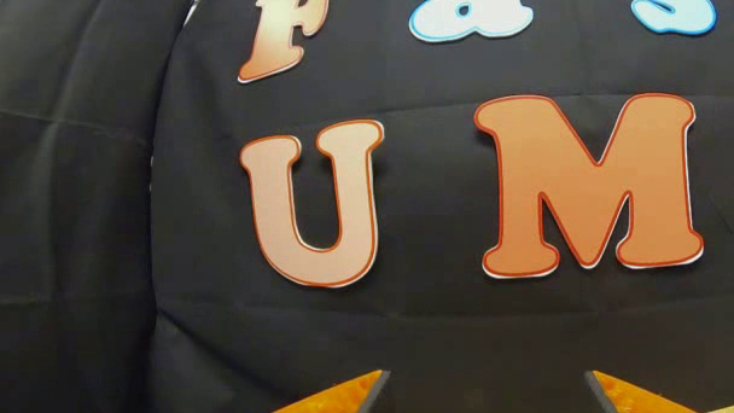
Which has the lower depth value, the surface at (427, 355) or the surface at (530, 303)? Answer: the surface at (530, 303)
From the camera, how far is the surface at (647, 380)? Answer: roughly 46cm
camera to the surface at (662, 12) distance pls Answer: roughly 41cm
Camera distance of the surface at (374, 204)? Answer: roughly 68cm
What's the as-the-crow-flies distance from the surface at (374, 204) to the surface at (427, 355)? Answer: roughly 32cm
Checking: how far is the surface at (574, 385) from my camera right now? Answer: roughly 54cm
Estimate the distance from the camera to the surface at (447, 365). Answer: roughly 64cm
